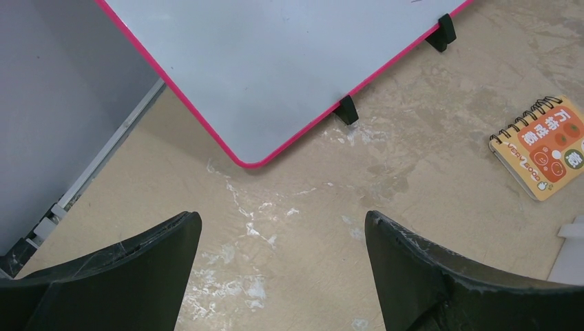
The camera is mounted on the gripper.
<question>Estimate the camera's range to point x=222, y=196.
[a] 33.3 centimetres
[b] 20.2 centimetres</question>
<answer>[a]</answer>
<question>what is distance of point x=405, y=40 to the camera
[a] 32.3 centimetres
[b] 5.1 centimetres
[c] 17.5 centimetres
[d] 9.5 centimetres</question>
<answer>[a]</answer>
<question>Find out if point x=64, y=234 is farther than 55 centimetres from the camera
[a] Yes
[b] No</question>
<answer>[b]</answer>
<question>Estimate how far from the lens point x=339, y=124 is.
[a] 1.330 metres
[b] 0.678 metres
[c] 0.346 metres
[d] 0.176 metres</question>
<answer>[c]</answer>
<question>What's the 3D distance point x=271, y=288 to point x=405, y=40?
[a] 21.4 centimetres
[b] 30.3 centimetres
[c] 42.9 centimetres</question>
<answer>[b]</answer>
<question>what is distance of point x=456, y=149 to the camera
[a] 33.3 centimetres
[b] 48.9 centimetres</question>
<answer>[a]</answer>
